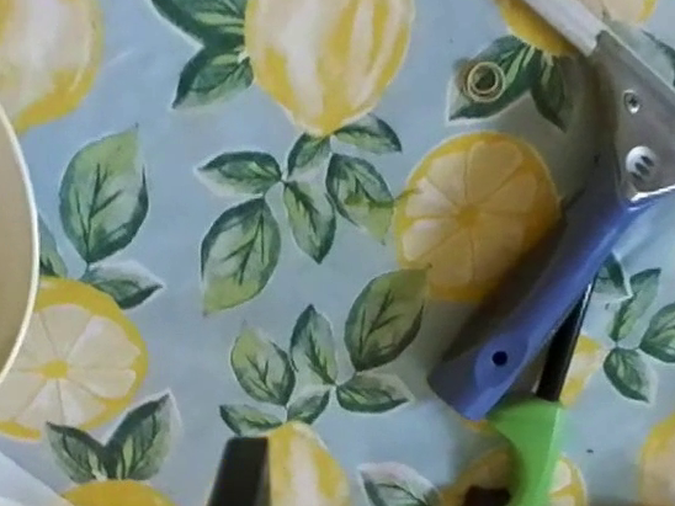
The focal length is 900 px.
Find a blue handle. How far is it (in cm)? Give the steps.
Location: (520, 315)
Endpoints: (450, 404), (617, 193)
Apparent size = sqrt((617 - 450)^2 + (404 - 193)^2) = 269 px
Physical size ≈ 11.5 cm
Distance = focal length * physical size / apparent size = 900 * 11.5 / 269 = 38.5 cm
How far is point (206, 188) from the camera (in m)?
0.387
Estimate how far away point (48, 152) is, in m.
0.373
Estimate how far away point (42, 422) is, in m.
0.402
